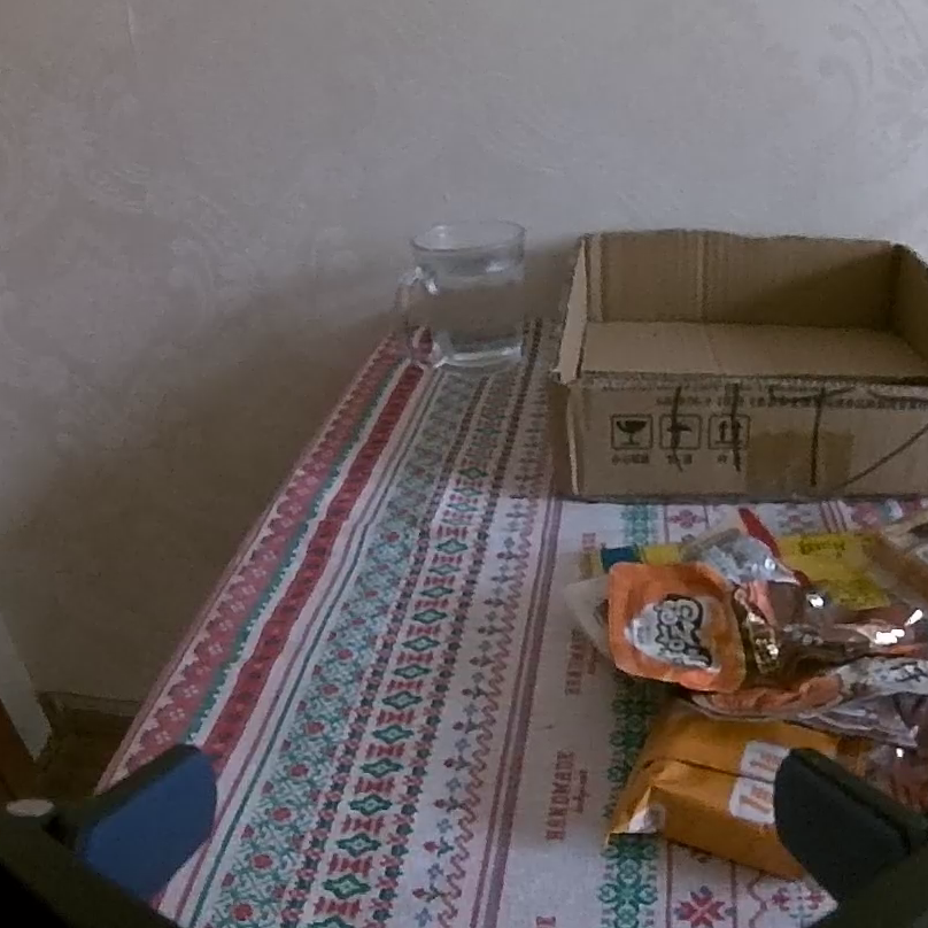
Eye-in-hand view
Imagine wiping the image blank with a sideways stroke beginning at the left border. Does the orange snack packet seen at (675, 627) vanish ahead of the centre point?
no
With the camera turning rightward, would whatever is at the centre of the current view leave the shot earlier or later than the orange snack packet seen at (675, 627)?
earlier
